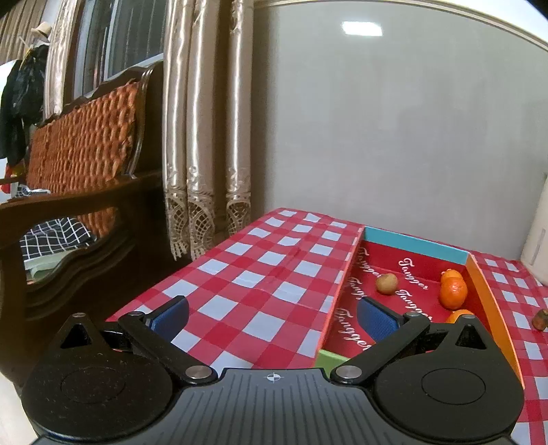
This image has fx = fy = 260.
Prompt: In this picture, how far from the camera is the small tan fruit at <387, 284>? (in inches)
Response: 10.9 inches.

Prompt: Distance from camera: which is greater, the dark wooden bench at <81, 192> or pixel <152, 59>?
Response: Pixel <152, 59>.

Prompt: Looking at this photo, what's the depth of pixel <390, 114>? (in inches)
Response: 17.7 inches.

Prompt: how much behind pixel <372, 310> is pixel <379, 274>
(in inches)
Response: 8.2 inches.

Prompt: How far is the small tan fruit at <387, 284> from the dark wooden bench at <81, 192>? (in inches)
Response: 22.8 inches.

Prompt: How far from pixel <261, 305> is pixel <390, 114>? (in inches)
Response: 17.8 inches.

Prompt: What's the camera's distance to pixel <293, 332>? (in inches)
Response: 9.1 inches.

